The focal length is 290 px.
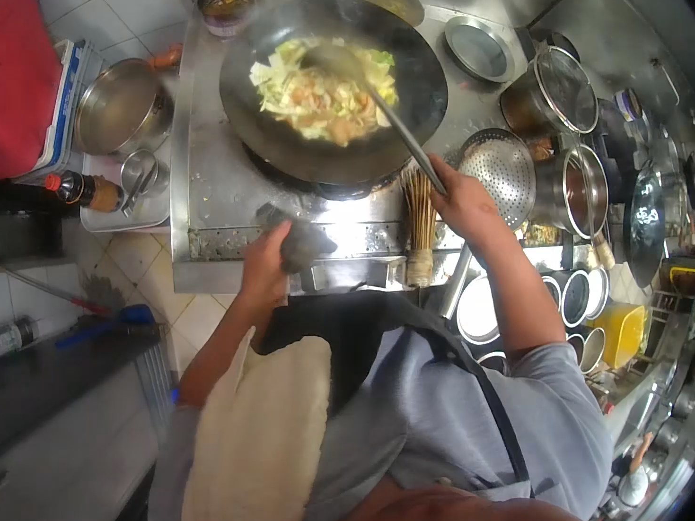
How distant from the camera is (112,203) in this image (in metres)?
0.558

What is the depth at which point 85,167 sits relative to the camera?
569 mm

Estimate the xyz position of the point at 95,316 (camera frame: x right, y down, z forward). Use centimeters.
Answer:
(-136.5, 34.2, 113.0)

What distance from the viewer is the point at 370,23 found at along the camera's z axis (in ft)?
1.492

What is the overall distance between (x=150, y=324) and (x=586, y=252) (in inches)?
75.21

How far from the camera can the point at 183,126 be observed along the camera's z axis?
574mm

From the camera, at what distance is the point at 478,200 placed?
1.183ft

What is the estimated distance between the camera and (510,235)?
13.86 inches

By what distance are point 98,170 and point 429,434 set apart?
969mm

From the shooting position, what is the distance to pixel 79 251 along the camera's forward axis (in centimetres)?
111.3

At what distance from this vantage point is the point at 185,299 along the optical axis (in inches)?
51.62

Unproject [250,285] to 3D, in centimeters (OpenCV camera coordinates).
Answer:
(-13.8, 3.8, 40.0)

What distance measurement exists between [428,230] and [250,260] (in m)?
0.391

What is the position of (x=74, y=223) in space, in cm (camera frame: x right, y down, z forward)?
(-150.2, -18.0, 106.4)

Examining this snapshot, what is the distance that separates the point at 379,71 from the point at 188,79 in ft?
1.580

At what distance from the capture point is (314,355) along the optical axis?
10.41 inches

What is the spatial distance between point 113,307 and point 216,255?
1.113 m

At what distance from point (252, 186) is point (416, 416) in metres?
0.586
